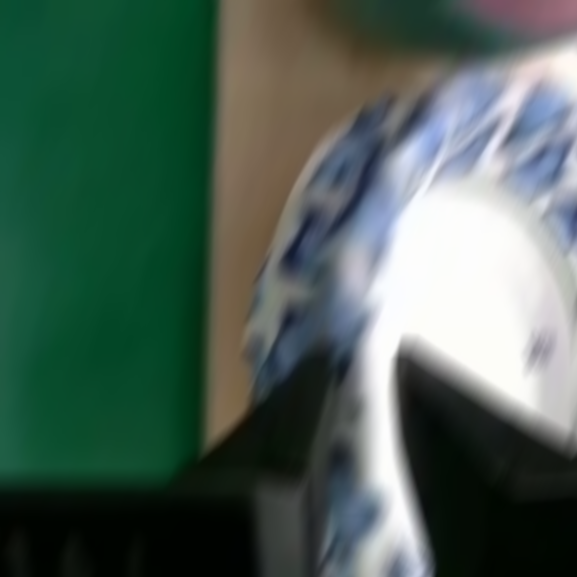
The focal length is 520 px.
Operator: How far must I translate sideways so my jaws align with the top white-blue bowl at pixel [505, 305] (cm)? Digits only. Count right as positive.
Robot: +5.6
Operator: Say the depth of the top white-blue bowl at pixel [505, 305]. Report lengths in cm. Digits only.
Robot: 19.3
